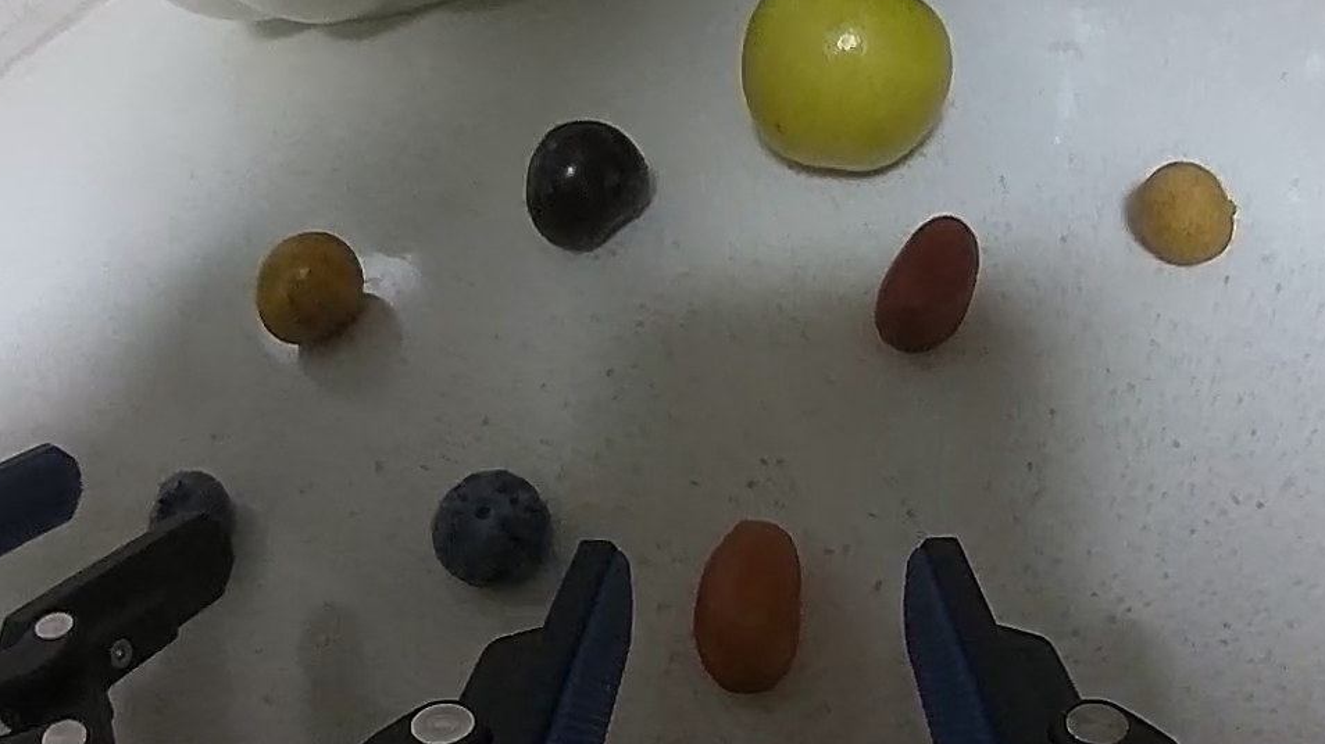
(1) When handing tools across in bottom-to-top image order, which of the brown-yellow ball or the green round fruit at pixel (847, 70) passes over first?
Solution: the brown-yellow ball
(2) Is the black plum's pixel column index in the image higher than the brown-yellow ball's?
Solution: yes
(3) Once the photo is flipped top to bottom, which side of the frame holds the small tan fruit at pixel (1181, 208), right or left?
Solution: right
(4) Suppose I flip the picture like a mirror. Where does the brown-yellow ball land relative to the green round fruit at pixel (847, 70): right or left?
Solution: right
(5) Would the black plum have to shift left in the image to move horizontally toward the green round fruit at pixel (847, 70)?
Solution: no
